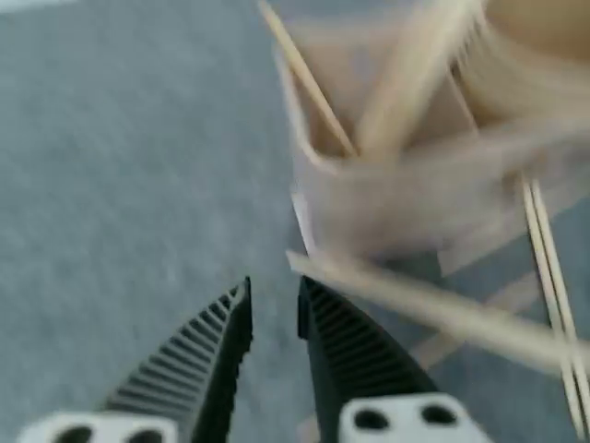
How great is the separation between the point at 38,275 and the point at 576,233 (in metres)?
0.369

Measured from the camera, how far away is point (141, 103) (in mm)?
329

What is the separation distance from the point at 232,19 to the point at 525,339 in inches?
12.42

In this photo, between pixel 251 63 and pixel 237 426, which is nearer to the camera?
pixel 237 426

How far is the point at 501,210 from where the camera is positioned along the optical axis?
275mm

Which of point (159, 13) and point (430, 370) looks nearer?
point (430, 370)

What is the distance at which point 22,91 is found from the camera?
13.42 inches

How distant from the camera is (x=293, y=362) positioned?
0.885 ft

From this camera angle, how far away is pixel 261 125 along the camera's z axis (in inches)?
12.28

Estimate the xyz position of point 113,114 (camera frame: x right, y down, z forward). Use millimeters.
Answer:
(-141, -87, 329)

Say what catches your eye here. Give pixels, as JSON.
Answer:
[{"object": "basket", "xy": [387, 204]}]

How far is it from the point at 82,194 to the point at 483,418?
1.028ft

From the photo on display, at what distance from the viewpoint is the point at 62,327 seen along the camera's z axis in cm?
29.3

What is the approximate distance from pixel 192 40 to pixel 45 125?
5.31 inches

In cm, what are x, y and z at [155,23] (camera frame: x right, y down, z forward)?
(-11.4, -16.8, 34.8)

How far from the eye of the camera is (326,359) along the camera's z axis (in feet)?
0.307

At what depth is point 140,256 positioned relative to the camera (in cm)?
29.7
